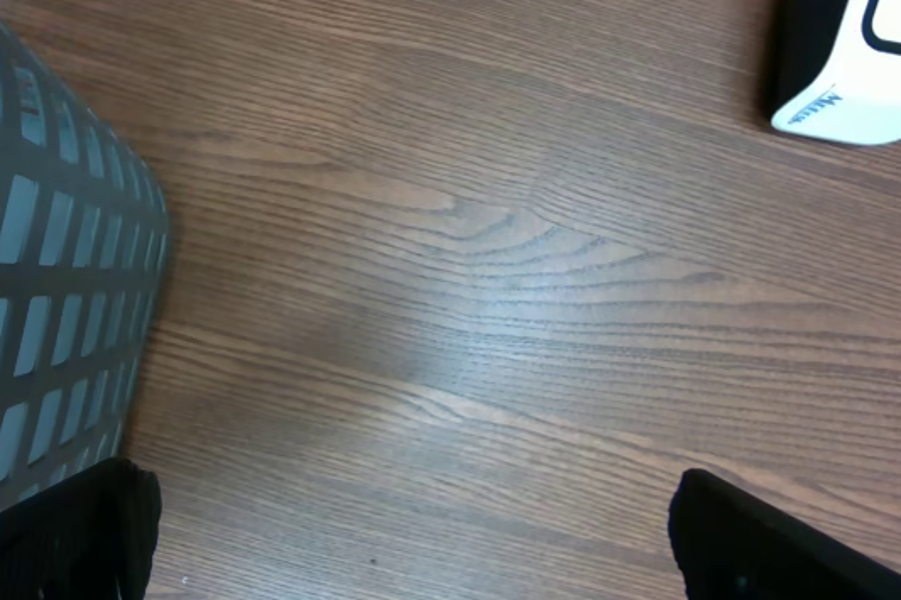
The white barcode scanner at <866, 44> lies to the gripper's right.
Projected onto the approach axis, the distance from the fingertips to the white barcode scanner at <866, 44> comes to 26 cm.
